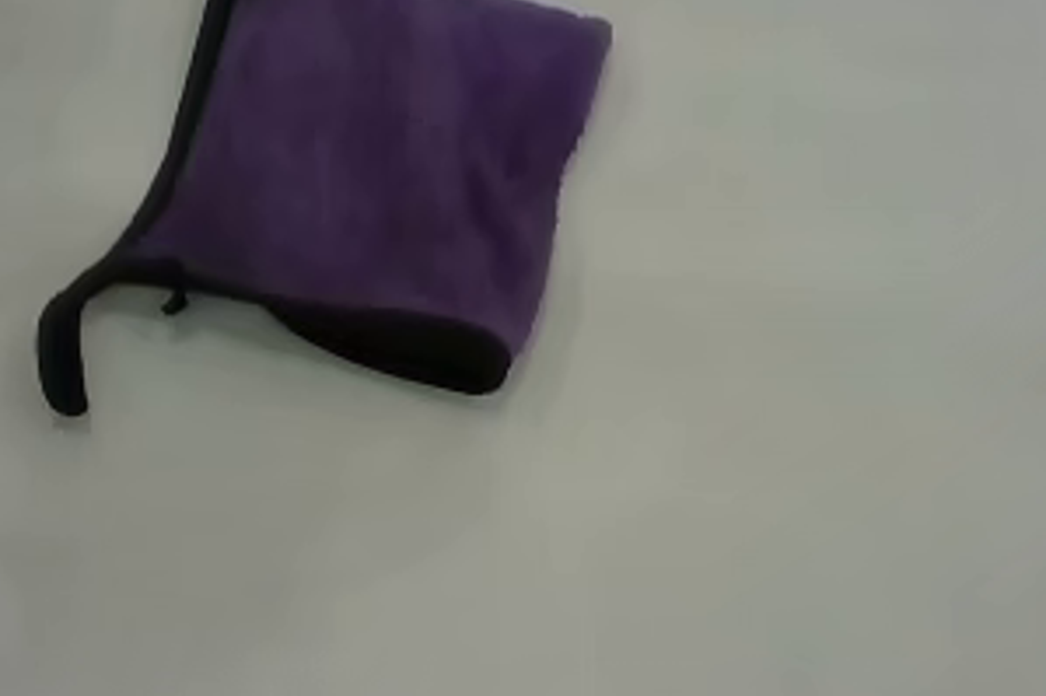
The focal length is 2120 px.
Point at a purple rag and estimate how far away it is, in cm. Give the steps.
Position in the image: (379, 124)
Edge pixels: (160, 167), (542, 269)
Span in pixels = √((542 - 160)² + (269 - 167)²) = 395 px
True span ≈ 10.6 cm
Distance from the camera = focal length · true span / span in pixels = 2120 · 10.6 / 395 = 56.9 cm
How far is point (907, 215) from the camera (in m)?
0.576
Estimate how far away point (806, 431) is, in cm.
54.0
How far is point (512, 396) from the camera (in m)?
0.542
